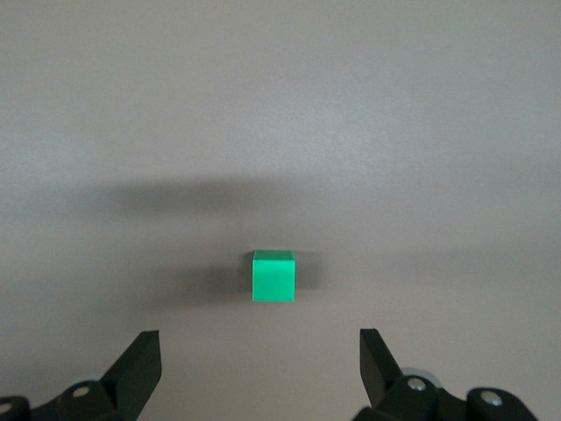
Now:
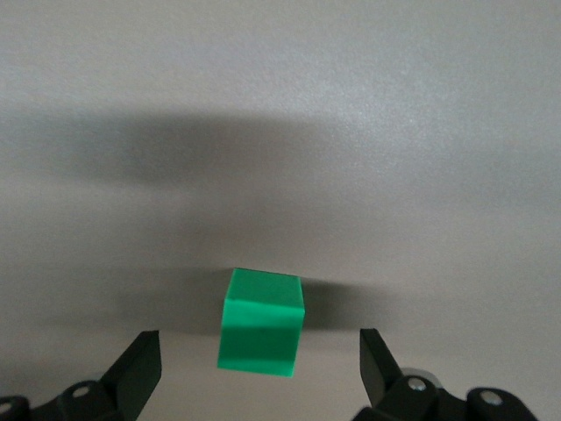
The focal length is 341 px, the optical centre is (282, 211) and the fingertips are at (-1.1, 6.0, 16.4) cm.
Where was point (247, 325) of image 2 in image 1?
[266, 272]
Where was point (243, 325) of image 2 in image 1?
[264, 272]
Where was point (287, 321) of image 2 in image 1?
[287, 268]
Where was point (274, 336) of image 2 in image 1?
[282, 278]
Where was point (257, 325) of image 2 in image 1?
[271, 271]
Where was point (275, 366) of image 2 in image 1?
[285, 295]
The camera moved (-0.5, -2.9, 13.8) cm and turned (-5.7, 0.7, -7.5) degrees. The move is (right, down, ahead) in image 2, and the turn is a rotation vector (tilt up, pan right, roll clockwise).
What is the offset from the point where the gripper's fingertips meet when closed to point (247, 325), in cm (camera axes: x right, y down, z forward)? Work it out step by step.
In image 1: (266, 272)
Lens distortion: small
Without the rotation = (266, 272) rotated by (5.7, -0.7, 7.5) degrees = (257, 235)
Shift in y = 235 - 325 = -90 px
Pixels from centre = 235 - 211 = 24 px
Depth = (focal length × move down - pixels from centre × move ahead) / shift = (341 × (-2.9) - 24 × 13.8) / (-90) = (-988.9 - 331.2) / (-90) = -1320.1 / (-90) = 14.7 cm
Right of the camera = (x - centre x) × depth / focal length = (247 - 282) × 14.7 / 341 = -1.5 cm
Down from the camera = (y - centre y) × depth / focal length = (325 - 211) × 14.7 / 341 = 4.9 cm
From the fingertips = (right, down, depth) - fingertips = (-1.5, 4.9, 14.7) - (-1.1, 6.0, 16.4) = (-0.4, -1.1, -1.7) cm
Would the fingertips close on that exact spot? maybe
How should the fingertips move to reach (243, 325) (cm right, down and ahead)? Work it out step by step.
In image 1: (264, 272)
Lens distortion: small
Without the rotation = (264, 272) rotated by (5.7, -0.7, 7.5) degrees = (255, 235)
Shift in y = 235 - 325 = -90 px
Pixels from centre = 235 - 211 = 24 px
Depth = (focal length × move down - pixels from centre × move ahead) / shift = (341 × (-2.9) - 24 × 13.8) / (-90) = (-988.9 - 331.2) / (-90) = -1320.1 / (-90) = 14.7 cm
Right of the camera = (x - centre x) × depth / focal length = (243 - 282) × 14.7 / 341 = -1.7 cm
Down from the camera = (y - centre y) × depth / focal length = (325 - 211) × 14.7 / 341 = 4.9 cm
From the fingertips = (right, down, depth) - fingertips = (-1.7, 4.9, 14.7) - (-1.1, 6.0, 16.4) = (-0.6, -1.1, -1.7) cm
Would the fingertips close on that exact spot? maybe
